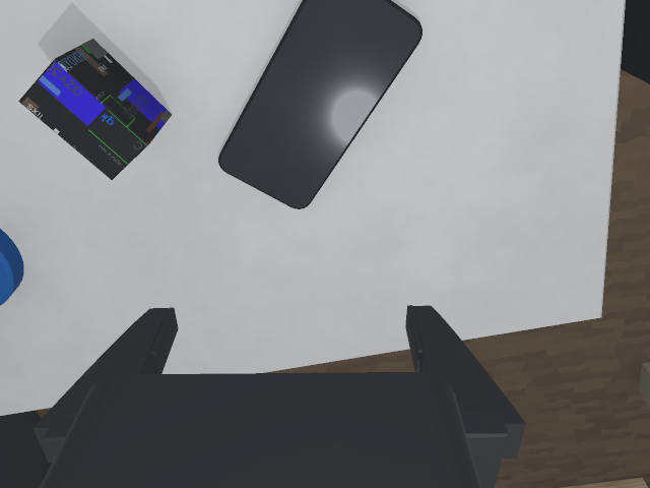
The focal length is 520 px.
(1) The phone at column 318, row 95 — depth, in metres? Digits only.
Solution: 0.342
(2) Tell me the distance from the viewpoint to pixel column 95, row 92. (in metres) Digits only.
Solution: 0.297
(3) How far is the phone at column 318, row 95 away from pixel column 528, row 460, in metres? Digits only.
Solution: 1.665
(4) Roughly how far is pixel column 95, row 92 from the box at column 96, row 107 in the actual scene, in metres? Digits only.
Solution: 0.009
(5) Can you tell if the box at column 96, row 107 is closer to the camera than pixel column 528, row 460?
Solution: yep
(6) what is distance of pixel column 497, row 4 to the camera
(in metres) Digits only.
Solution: 0.319
